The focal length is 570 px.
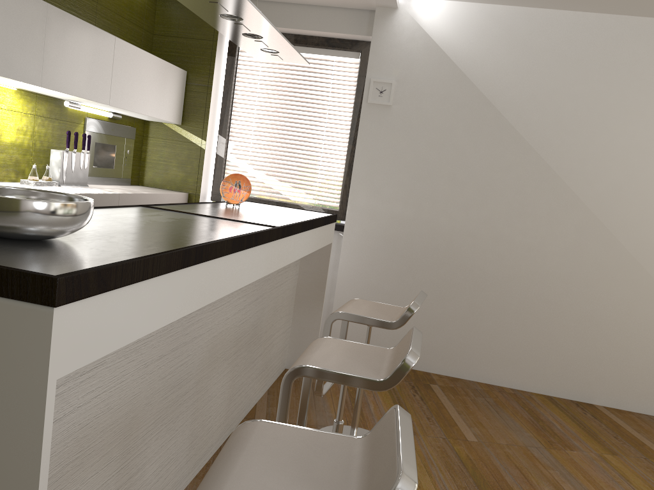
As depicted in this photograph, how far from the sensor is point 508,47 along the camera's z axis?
159 inches

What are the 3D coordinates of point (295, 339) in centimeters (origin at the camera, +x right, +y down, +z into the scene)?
(-22, 66, 397)

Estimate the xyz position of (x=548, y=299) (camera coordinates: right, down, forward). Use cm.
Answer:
(163, 40, 415)

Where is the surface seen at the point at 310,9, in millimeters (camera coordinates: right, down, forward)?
(-131, -1831, 4394)

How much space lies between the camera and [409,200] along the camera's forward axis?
427 cm

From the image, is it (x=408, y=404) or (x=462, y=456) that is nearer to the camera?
(x=462, y=456)

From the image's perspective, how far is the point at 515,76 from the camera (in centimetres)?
406

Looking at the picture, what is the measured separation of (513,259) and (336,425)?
2.55 m

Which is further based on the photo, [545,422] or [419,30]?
[419,30]

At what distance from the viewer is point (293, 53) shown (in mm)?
2959

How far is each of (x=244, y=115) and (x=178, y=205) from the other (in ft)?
7.03

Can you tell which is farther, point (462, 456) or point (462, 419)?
point (462, 419)

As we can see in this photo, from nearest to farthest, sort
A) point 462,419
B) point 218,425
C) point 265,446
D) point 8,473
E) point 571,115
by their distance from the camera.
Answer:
point 8,473 < point 265,446 < point 218,425 < point 462,419 < point 571,115

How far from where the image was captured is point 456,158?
13.7ft

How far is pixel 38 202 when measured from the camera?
48.4 inches

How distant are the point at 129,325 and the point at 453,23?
3617 mm

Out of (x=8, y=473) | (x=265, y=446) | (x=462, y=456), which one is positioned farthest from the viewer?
(x=462, y=456)

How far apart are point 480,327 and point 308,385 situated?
2314mm

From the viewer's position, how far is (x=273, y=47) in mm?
2889

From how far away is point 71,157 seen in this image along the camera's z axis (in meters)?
3.61

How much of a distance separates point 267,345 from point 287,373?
1519mm

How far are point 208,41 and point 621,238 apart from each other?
3.48 meters

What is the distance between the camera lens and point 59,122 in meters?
3.68
